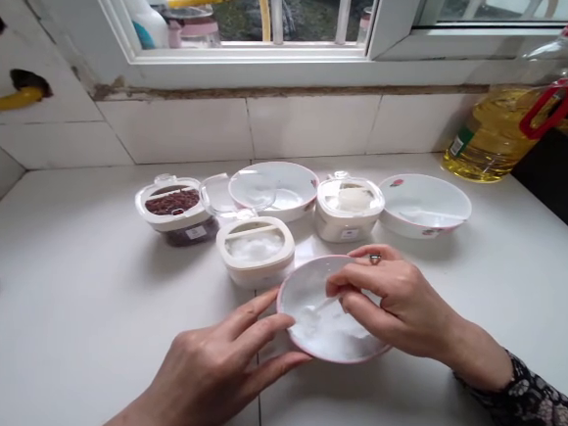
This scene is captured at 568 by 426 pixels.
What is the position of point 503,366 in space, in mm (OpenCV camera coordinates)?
(161, 148, 228)

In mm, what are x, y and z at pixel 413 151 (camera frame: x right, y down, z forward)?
(242, -151, 543)

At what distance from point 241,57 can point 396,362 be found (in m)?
0.516

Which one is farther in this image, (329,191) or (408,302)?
(329,191)

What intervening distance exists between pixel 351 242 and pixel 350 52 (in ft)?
1.187

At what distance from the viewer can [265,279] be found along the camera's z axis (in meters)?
0.330

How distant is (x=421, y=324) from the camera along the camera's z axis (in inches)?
8.78

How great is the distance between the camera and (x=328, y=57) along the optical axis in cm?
40.9

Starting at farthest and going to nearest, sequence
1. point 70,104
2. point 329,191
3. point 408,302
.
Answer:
point 70,104, point 329,191, point 408,302

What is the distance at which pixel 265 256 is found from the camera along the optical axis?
1.026 feet

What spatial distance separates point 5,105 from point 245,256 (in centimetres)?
40.0

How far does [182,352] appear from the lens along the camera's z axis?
248 mm

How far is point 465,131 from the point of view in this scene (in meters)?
0.452

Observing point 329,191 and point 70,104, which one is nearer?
point 329,191

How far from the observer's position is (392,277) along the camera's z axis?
0.232m

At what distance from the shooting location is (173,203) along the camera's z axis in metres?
0.354

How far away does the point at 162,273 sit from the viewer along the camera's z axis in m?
0.385

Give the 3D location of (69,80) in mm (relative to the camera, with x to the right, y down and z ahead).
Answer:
(-267, -221, 387)

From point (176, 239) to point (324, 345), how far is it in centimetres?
22.4

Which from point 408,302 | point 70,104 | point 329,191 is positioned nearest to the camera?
point 408,302

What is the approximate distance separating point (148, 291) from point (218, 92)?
34.9 cm

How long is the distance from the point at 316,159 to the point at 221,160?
16.3 cm
